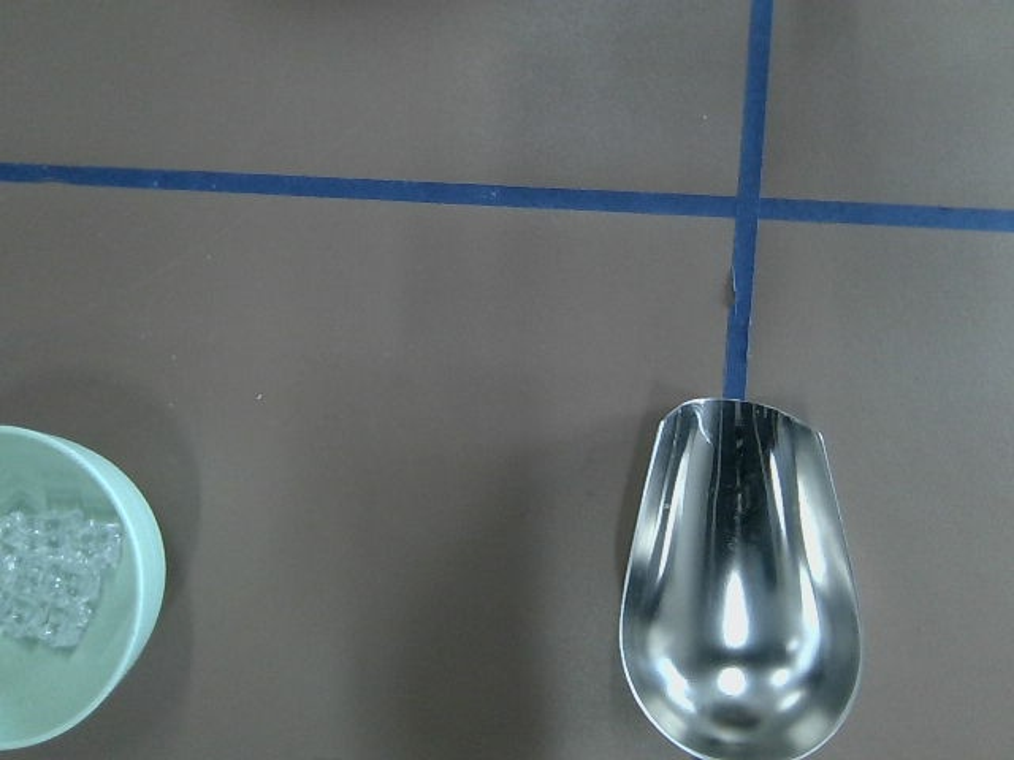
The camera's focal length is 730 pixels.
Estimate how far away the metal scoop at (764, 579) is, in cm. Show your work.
Physical span ≈ 9.4 cm
Edges: (626, 579), (851, 579)
Span in the image = 851 − 626 = 225 px
Depth = focal length × physical span / span in the image = 730 × 9.4 / 225 = 30.5 cm
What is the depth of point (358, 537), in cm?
35.0
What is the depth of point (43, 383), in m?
0.367
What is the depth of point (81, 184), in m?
0.368
